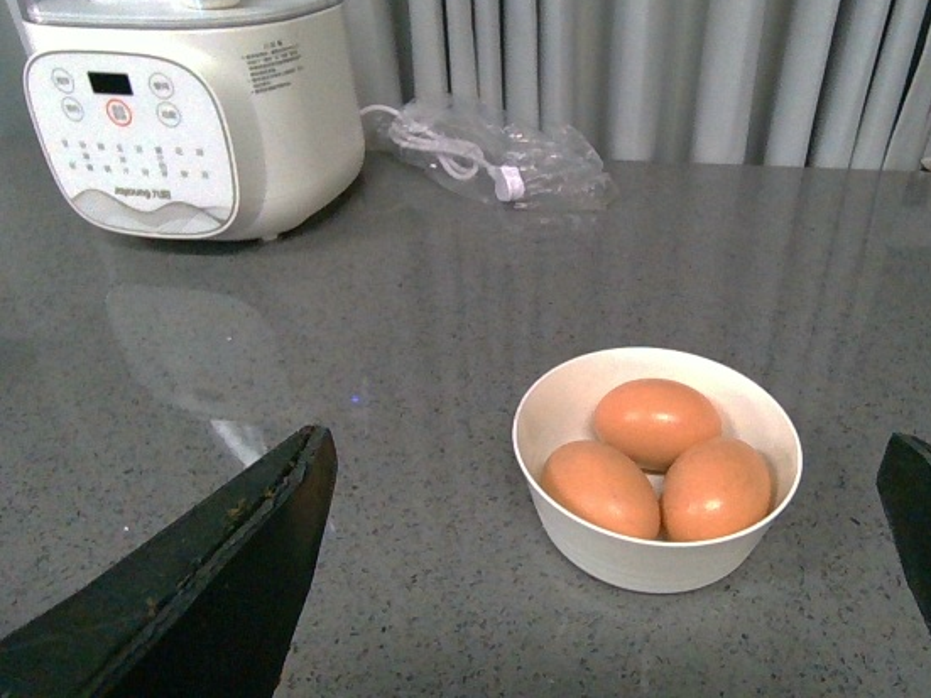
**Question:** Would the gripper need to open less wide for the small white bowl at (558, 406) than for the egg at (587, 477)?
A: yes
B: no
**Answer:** B

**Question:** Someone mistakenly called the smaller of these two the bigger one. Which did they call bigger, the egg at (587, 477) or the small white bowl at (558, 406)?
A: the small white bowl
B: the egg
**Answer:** B

